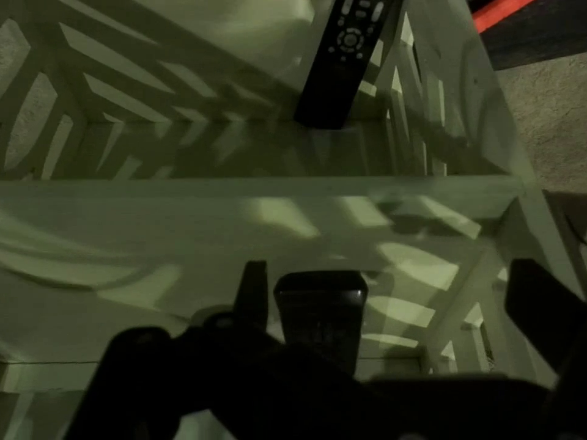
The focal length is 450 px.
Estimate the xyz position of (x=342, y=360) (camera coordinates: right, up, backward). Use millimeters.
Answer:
(35, -102, -323)

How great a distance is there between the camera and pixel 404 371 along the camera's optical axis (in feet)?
1.223

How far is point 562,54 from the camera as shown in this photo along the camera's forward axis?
578mm

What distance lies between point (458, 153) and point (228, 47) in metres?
0.306

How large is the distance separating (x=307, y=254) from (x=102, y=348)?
213 mm

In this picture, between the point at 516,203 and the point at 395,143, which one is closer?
the point at 516,203

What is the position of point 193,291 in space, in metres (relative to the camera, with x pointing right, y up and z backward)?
(-0.061, -0.044, -0.277)

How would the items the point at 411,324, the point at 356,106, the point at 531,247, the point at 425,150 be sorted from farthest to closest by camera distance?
the point at 356,106 > the point at 425,150 > the point at 411,324 > the point at 531,247

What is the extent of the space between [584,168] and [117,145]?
4.352 feet

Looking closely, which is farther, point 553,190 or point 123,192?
point 553,190

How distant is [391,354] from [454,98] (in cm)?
21.0

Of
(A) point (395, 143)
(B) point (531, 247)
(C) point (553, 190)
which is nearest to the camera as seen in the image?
(B) point (531, 247)

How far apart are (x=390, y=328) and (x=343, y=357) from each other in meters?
0.041

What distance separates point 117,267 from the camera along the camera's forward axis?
25.3 centimetres

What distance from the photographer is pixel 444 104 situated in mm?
305

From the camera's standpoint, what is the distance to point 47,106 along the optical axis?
489 millimetres

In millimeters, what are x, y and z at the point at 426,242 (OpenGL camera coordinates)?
(69, -12, -230)

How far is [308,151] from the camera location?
1.786 ft

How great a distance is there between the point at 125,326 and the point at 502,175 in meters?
0.264

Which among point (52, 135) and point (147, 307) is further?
point (52, 135)

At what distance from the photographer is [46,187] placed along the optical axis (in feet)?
0.682

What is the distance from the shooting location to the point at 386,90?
515 mm

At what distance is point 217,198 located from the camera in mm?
203
